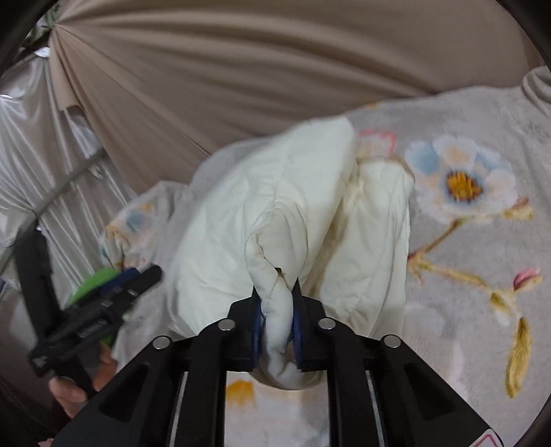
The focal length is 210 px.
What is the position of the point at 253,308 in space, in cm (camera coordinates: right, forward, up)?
(-1.1, 9.2, -3.5)

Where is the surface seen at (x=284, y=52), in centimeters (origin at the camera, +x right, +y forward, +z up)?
(1.4, 31.1, 35.2)

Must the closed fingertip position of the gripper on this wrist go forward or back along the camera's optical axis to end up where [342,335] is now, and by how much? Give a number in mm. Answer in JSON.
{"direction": "back", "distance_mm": 60}

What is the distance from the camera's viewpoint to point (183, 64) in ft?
1.156

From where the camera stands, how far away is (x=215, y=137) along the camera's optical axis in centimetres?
56.8

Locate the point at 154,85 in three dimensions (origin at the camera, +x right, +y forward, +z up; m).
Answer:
(-0.338, 0.410, 0.402)

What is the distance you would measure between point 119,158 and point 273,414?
897 mm

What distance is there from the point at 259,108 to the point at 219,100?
0.348 ft

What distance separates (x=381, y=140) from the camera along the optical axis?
291 mm

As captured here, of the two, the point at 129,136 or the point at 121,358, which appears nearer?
the point at 121,358

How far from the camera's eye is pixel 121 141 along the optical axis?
595mm

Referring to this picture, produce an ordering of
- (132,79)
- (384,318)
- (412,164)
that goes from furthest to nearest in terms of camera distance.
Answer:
(132,79) > (412,164) > (384,318)

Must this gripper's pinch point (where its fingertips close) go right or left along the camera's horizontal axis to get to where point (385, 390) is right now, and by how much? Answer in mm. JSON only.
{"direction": "right", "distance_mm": 33}

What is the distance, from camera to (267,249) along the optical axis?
0.108 meters

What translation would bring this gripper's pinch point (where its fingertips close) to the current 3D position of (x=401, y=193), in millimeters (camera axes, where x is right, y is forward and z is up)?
(107, 33, 69)

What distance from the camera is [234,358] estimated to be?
6.5cm

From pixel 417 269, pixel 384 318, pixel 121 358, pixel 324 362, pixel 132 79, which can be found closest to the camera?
pixel 324 362

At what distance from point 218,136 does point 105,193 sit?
20.05 inches

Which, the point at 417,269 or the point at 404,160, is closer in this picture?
the point at 417,269

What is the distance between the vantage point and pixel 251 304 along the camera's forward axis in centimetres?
9.5

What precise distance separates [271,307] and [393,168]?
0.169m

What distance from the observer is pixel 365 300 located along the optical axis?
0.129 metres

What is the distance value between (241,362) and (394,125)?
0.388 meters

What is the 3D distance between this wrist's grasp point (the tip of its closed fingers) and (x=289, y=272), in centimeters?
2.7

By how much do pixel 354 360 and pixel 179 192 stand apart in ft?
2.633

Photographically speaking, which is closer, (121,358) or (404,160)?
(404,160)

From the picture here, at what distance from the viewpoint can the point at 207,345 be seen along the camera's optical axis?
6.4 cm
